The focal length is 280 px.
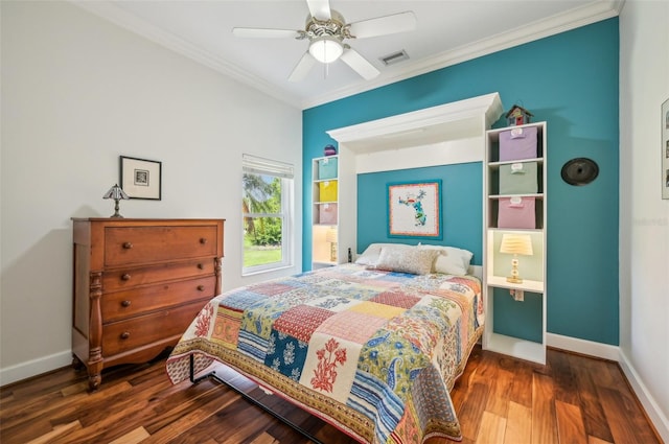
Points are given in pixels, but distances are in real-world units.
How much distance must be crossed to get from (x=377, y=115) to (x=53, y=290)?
3.57 m

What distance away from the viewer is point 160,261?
2.23 meters

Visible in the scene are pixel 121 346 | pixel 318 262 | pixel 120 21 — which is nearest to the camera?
pixel 121 346

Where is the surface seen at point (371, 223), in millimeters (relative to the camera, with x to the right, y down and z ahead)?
(481, 14, 3676)

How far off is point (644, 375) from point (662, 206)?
1070 mm

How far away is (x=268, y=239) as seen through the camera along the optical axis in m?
3.91

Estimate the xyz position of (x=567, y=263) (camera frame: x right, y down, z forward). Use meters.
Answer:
(2.04, 0.37, 2.49)

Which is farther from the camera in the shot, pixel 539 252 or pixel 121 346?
pixel 539 252

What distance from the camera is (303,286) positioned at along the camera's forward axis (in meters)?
2.19

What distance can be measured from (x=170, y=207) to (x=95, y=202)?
0.59 metres

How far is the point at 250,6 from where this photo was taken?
7.68ft

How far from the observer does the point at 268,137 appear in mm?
3770

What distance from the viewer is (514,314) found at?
8.87 ft

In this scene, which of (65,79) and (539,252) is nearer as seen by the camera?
(65,79)

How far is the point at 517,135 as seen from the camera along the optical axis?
2.38m

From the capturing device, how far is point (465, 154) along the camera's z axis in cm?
298

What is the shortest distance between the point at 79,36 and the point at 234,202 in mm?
1877

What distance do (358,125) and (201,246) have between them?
6.98 feet

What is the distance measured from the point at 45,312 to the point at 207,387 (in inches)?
54.4

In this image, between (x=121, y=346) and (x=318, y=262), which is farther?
(x=318, y=262)

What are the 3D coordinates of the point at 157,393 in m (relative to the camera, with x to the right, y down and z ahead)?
(-1.19, 1.15, 1.90)

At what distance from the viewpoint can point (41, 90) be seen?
6.83 ft

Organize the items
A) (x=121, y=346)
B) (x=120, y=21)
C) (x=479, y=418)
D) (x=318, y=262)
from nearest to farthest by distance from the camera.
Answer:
1. (x=479, y=418)
2. (x=121, y=346)
3. (x=120, y=21)
4. (x=318, y=262)
